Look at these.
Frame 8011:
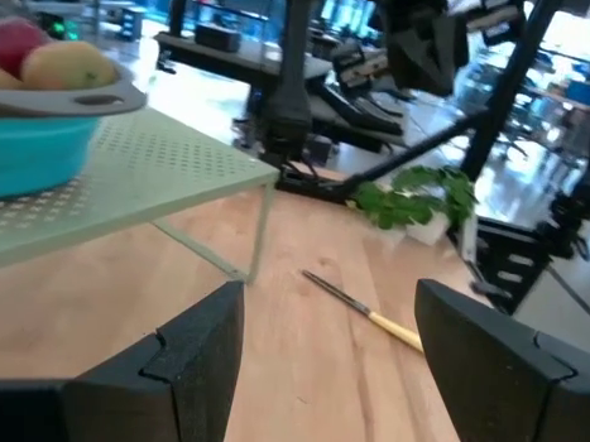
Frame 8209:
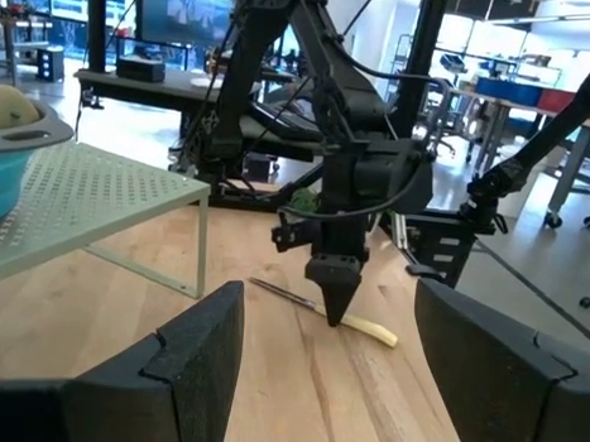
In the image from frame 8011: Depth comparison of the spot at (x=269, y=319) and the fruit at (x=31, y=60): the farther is the spot at (x=269, y=319).
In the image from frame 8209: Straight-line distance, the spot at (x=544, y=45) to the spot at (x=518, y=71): 45 cm.
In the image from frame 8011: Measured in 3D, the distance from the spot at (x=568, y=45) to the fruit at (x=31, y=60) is 567 cm.
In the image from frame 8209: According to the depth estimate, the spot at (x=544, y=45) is 500 cm from the camera.
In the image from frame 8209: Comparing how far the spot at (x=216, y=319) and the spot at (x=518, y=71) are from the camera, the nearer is the spot at (x=216, y=319).
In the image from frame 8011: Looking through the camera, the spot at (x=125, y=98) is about 25 cm away.
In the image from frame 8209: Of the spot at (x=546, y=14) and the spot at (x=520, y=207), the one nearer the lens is the spot at (x=520, y=207).
